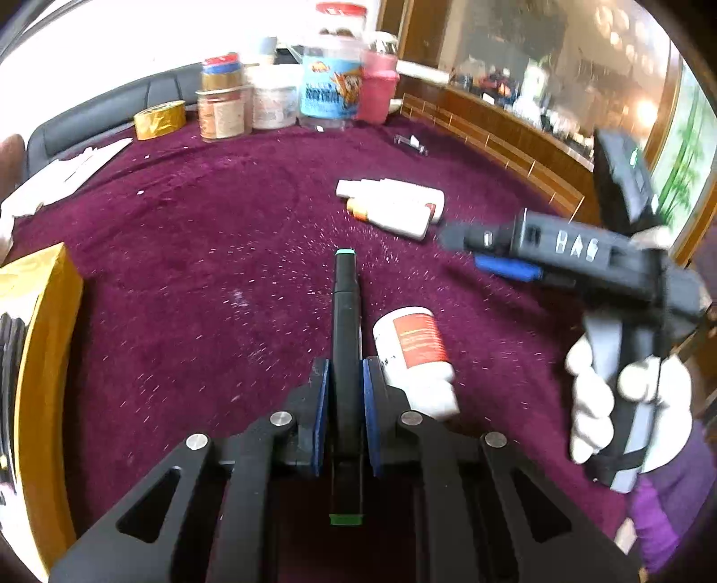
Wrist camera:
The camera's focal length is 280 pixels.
<question>Say whether point column 131, row 208 sits closer to the lens than point column 193, row 372 does. Return a boolean.</question>
<answer>false</answer>
<question>Say whether point column 440, row 351 sits closer to the lens than point column 354, row 490 does. Return a boolean.</question>
<answer>false</answer>
<question>Say whether point column 252, row 405 sits closer to the lens than point column 274, row 316 does. Return a boolean.</question>
<answer>true</answer>
<question>What distance is point column 224, row 290 from the camera at? Answer in a sentence.</question>
<answer>In this image, the depth of point column 224, row 290 is roughly 6.6 in.</answer>
